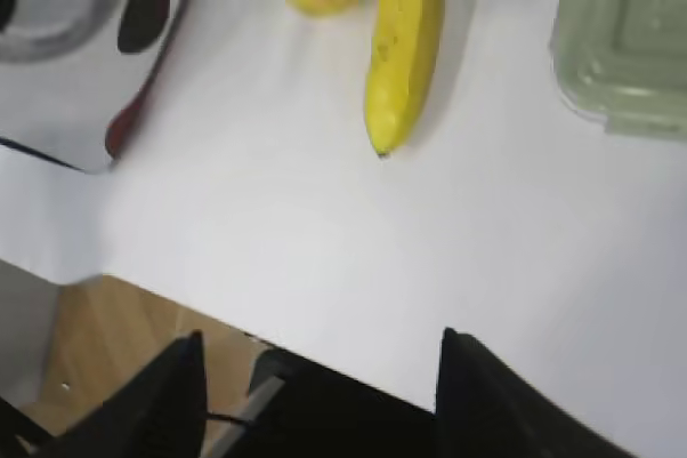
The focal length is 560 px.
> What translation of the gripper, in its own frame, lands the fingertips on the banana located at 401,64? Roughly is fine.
About 5cm right, 4cm up and 22cm forward.
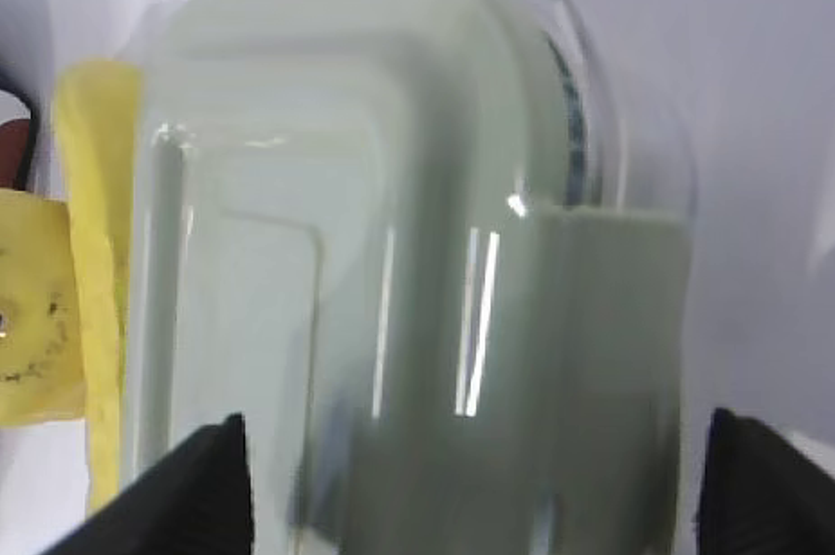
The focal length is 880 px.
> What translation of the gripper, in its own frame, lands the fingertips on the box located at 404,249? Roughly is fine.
About 1cm left, 4cm up and 1cm back.
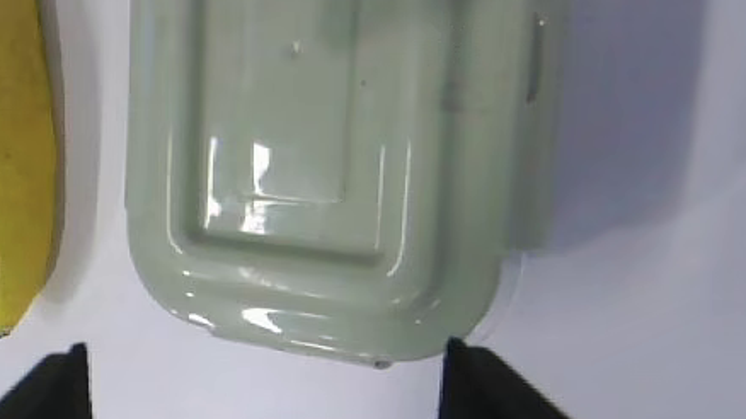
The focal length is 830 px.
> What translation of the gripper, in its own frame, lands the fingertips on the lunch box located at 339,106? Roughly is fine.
About 2cm right, 2cm up and 8cm forward.
